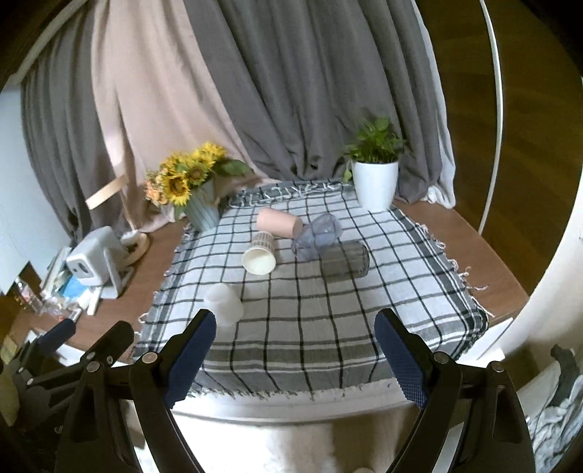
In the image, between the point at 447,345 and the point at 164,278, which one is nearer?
the point at 447,345

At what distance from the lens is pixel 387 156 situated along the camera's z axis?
0.531 metres

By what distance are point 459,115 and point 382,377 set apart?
68.7 cm

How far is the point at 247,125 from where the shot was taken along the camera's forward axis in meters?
0.628

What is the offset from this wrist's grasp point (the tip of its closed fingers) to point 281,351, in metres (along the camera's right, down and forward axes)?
(-0.023, 0.128, 0.208)

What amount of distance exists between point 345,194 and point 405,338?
0.692m

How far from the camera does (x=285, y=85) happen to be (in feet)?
1.783

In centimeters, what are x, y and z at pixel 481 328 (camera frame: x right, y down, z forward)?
(34.1, 14.3, 28.6)

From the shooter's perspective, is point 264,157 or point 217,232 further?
point 264,157

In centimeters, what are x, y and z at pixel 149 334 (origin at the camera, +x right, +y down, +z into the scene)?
(-31.7, 18.4, 39.3)

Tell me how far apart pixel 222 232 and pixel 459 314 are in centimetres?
64.9

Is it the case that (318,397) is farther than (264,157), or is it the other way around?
(264,157)

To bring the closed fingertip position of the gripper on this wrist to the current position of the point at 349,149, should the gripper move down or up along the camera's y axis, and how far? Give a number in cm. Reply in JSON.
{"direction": "up", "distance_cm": 29.7}

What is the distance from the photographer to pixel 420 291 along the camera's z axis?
37.7cm

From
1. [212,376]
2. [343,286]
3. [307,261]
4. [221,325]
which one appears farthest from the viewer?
[307,261]

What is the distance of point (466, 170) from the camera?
0.468 m

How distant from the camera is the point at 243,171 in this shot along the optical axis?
0.669 metres

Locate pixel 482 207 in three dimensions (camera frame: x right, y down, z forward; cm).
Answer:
(50.2, -11.5, 43.8)

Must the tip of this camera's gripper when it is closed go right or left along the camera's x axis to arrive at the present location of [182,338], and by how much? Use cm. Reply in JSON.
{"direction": "left", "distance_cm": 5.1}

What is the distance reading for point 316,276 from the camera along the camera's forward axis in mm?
461

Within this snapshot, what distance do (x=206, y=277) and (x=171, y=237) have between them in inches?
13.32

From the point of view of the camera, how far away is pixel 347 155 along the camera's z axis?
547 mm

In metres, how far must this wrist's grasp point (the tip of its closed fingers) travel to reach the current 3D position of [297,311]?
0.279

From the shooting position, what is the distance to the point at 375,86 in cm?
47.8

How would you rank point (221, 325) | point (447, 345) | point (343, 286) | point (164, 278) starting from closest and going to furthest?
point (447, 345) → point (221, 325) → point (343, 286) → point (164, 278)

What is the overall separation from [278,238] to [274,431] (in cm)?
82.5

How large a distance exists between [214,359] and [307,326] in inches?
6.84
